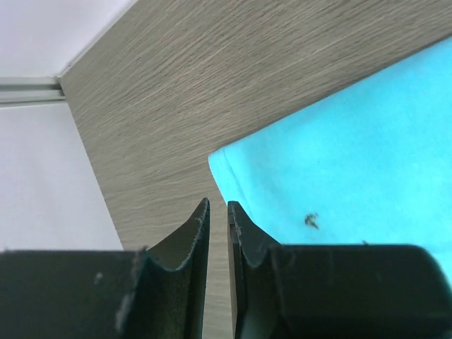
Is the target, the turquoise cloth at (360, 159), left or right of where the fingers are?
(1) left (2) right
2
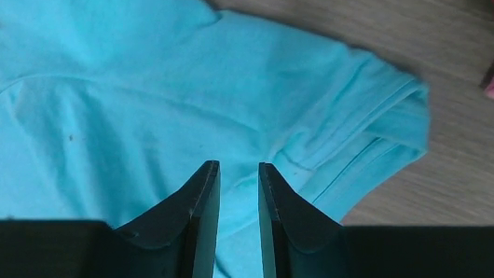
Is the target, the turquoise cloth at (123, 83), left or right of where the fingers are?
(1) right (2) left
2
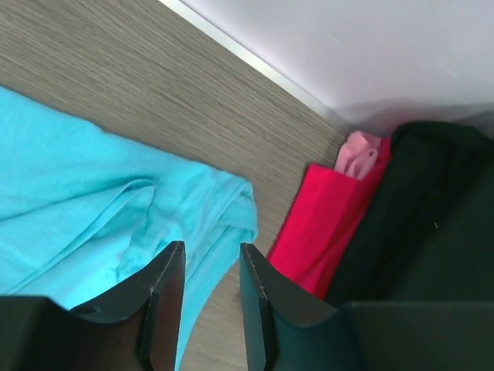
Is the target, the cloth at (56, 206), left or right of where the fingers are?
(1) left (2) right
1
